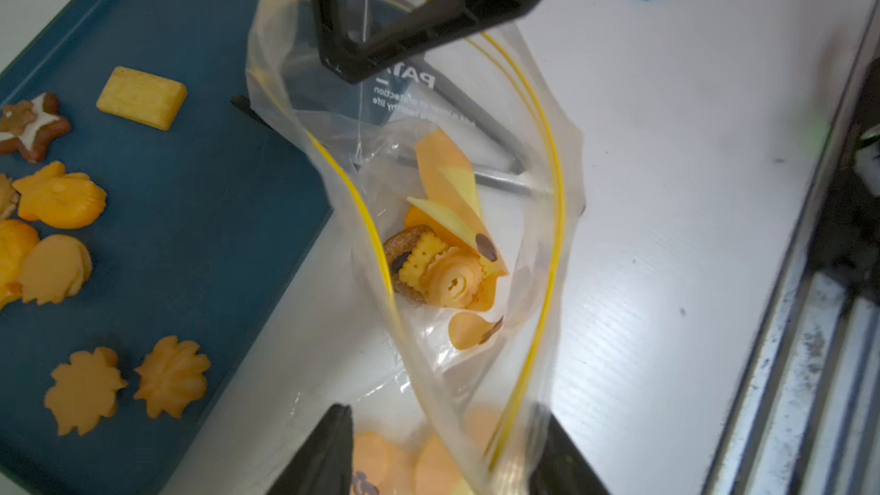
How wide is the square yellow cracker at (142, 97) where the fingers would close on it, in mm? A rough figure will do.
34 millimetres
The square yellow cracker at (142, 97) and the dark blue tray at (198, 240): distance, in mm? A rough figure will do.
110 millimetres
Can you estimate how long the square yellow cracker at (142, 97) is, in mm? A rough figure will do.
56 millimetres
